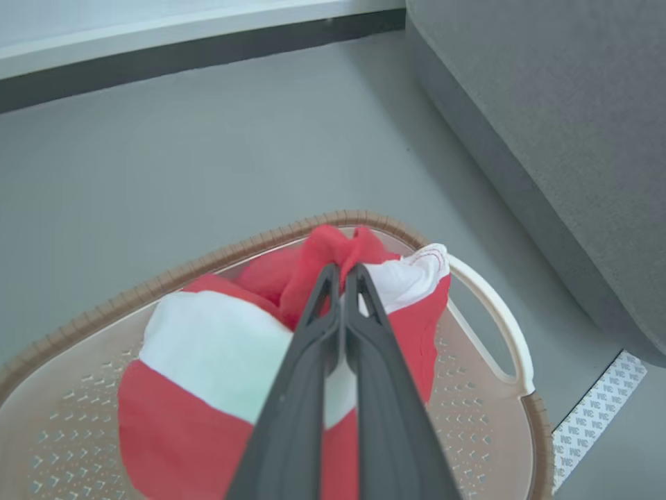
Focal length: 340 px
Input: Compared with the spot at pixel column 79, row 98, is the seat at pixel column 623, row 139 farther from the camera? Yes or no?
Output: No
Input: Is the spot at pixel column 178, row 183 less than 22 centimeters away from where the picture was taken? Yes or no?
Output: No
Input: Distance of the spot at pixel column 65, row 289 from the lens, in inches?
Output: 11.9 inches, roughly.
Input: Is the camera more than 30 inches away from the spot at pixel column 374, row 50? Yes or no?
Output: No
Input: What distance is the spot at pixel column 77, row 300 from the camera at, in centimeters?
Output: About 30.0 centimeters.
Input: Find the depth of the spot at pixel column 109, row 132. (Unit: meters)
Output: The depth is 0.370 meters.
